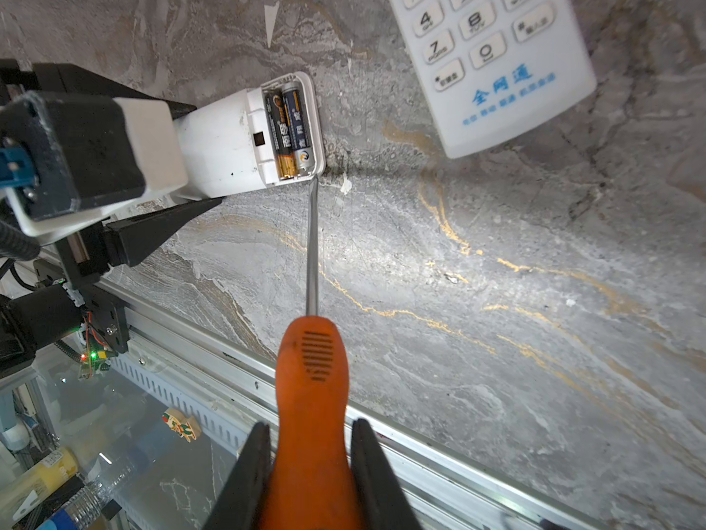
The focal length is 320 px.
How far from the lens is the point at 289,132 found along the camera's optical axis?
0.172 m

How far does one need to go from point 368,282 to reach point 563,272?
0.307 ft

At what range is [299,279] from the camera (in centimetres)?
21.8

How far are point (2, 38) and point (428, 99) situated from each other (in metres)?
0.439

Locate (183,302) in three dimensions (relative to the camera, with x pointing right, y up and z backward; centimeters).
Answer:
(-16.2, -3.4, -28.2)

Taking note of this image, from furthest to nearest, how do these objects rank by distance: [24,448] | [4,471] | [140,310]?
[4,471]
[24,448]
[140,310]

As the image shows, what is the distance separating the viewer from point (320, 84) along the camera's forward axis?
0.554ft

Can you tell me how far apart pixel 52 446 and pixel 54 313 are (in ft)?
1.983

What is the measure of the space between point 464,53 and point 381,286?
11.4 centimetres

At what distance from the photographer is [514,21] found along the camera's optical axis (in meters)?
0.115

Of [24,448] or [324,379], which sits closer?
[324,379]

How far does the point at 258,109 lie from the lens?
0.171 meters

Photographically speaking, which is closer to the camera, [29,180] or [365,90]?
[29,180]

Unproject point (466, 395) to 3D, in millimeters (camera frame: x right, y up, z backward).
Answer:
(63, -71, -198)

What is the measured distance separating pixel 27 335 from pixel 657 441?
50.4 cm

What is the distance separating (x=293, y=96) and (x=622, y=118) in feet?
0.457

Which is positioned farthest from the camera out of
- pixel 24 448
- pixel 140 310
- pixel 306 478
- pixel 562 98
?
pixel 24 448

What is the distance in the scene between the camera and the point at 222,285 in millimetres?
253

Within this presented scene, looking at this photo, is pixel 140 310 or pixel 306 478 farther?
pixel 140 310

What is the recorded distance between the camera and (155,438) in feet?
1.320

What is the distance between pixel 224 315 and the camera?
264mm

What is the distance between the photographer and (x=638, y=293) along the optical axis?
0.494 ft

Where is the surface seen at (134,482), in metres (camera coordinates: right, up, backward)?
(-0.368, -0.342, -0.493)
